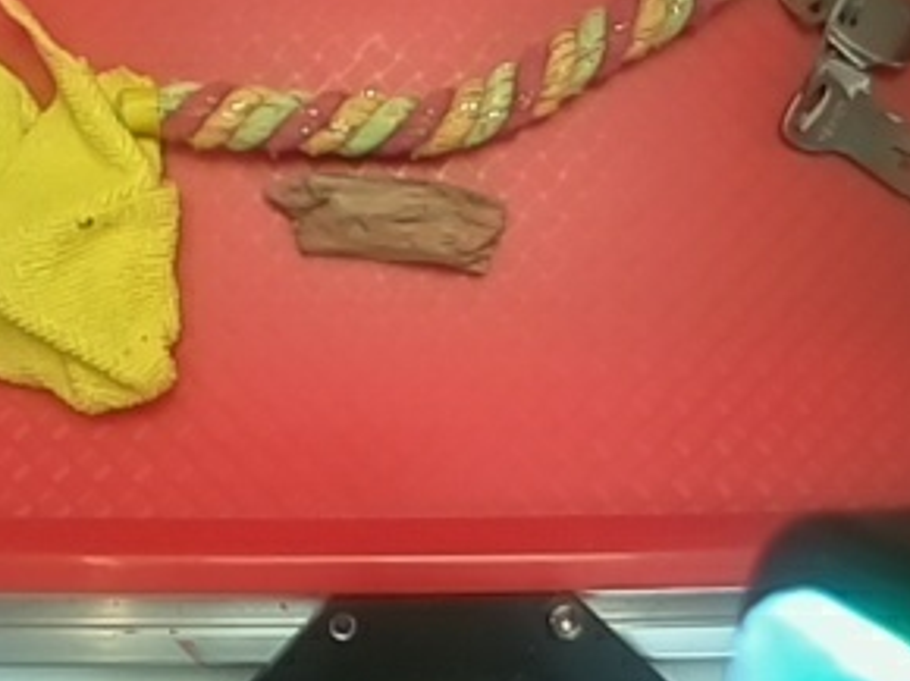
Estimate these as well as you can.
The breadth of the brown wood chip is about two centimetres.
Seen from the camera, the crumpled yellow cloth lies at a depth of twenty-eight centimetres.
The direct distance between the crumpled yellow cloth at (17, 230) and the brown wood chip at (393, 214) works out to ten centimetres.
